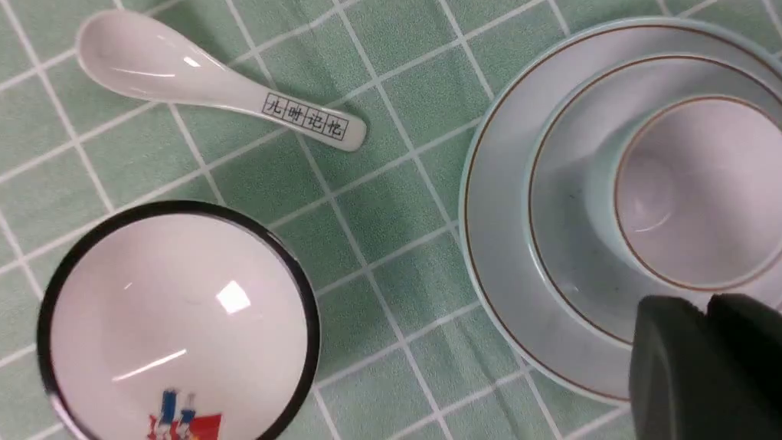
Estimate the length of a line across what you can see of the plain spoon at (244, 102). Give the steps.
Real span ≈ 12.6 cm
Endpoints: (79, 32), (354, 149)
Span in the image = √((354 − 79)² + (149 − 32)²) = 299 px
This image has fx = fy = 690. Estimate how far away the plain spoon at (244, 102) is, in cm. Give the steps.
Depth = focal length × real span ÷ span in the image = 690 × 12.6 ÷ 299 = 29.1 cm
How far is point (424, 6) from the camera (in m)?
0.324
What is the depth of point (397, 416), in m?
0.327
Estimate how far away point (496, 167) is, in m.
0.312
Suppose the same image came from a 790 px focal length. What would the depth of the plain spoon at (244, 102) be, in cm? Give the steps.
Depth = focal length × real span ÷ span in the image = 790 × 12.6 ÷ 299 = 33.3 cm
